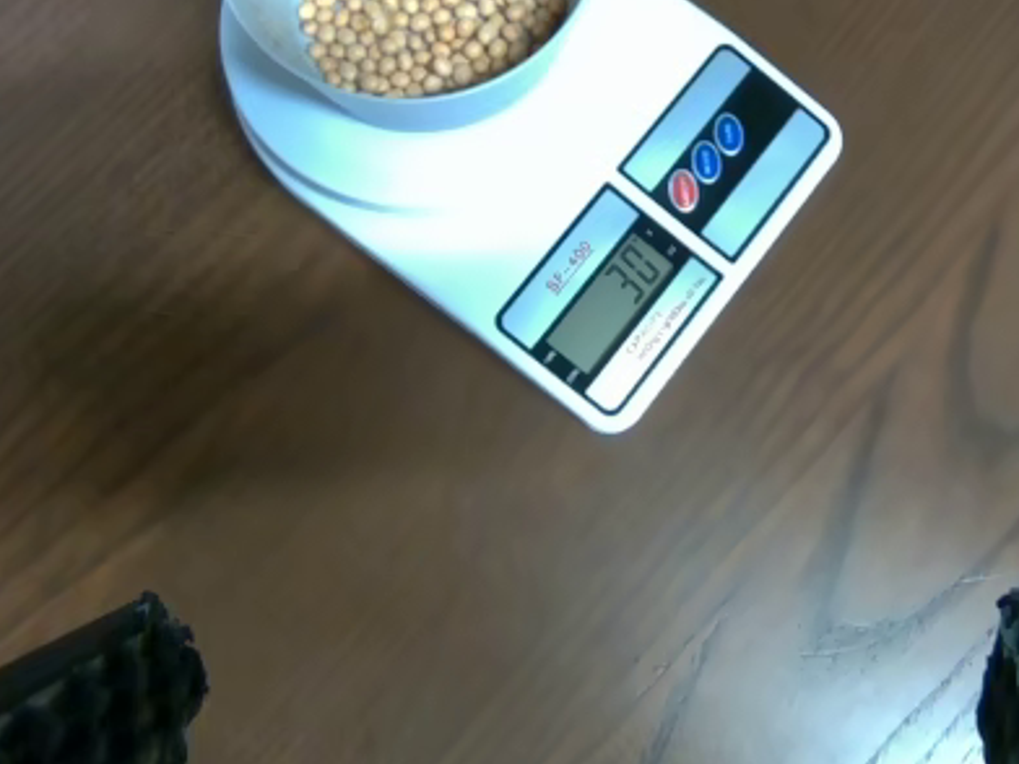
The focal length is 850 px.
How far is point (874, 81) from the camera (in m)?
0.349
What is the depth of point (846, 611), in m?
0.309
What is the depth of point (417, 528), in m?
0.306
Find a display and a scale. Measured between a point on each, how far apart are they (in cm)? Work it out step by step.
Display: pixel (622, 289), depth ≈ 30.8 cm
Scale: pixel (575, 219), depth ≈ 30.8 cm
Difference across the image ≈ 3.1 cm
Depth difference = 30.8 - 30.8 = 0.0 cm
Straight-line distance = √(difference across the image² + depth difference²) = √(3.1² + 0.0²) = 3.1 cm
